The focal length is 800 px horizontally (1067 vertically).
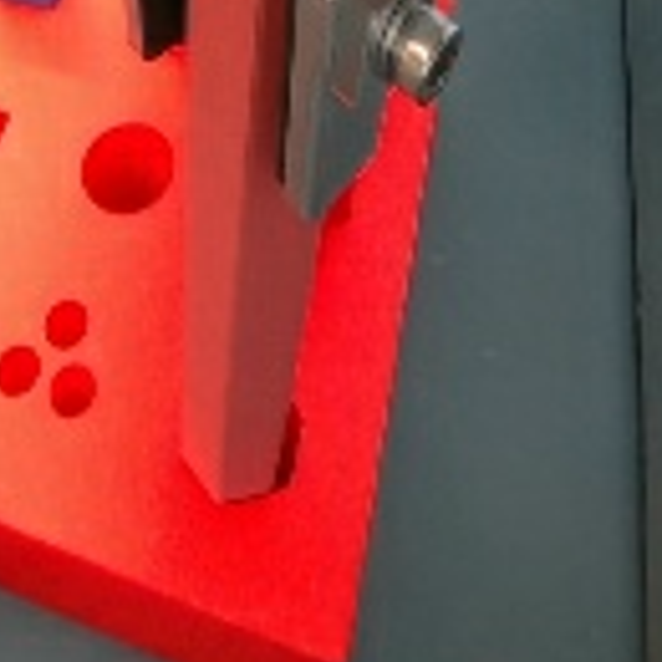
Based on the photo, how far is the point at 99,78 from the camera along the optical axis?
31.2 centimetres

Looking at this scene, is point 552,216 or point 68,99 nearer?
point 68,99

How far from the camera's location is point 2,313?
25.9 cm

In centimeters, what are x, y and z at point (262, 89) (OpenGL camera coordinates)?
(-1.2, 3.2, -13.8)

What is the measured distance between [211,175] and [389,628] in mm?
163

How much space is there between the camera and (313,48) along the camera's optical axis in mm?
126

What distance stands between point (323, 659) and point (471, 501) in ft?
0.319

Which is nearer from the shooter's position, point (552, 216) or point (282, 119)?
point (282, 119)

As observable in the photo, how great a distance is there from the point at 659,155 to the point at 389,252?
0.152 meters

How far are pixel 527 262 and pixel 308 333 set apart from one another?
0.127m

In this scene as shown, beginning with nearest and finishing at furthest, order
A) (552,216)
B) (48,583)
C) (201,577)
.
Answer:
(201,577) < (48,583) < (552,216)

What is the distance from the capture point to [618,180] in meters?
0.379

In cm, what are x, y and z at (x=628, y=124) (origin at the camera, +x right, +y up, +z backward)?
(14.0, 7.5, -39.7)

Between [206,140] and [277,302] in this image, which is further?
[277,302]

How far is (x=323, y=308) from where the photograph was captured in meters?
0.273

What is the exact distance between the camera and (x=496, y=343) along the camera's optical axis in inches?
13.18

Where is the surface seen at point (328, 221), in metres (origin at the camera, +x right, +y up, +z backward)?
(-0.001, 0.030, -0.286)

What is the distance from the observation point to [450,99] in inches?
15.49

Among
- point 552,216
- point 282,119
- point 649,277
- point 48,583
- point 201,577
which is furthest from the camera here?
point 552,216

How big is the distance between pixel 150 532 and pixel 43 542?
0.032m

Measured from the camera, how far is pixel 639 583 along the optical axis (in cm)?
29.7

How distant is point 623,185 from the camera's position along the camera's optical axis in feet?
1.240

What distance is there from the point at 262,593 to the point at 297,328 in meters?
0.067
